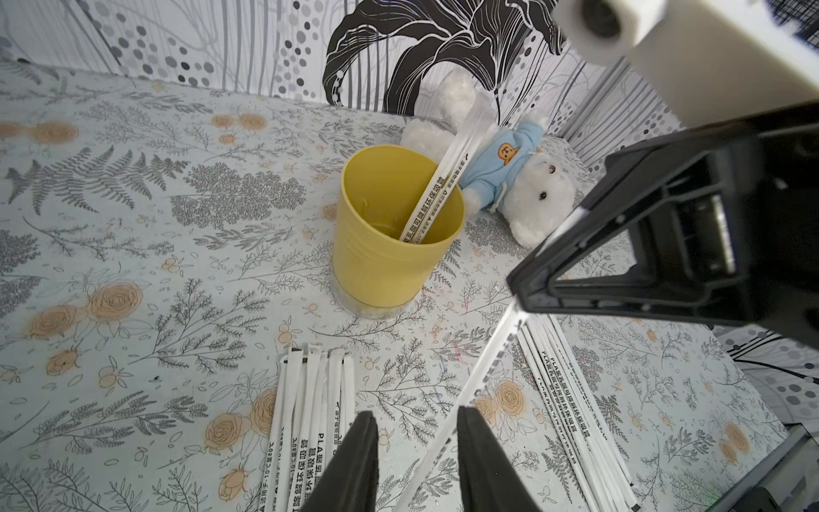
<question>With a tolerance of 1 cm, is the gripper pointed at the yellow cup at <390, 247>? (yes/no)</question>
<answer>no</answer>
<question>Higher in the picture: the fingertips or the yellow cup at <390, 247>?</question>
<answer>the yellow cup at <390, 247></answer>
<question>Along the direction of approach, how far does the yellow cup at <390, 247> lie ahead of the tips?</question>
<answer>about 14 cm</answer>
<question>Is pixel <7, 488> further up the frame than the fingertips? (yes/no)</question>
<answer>no</answer>
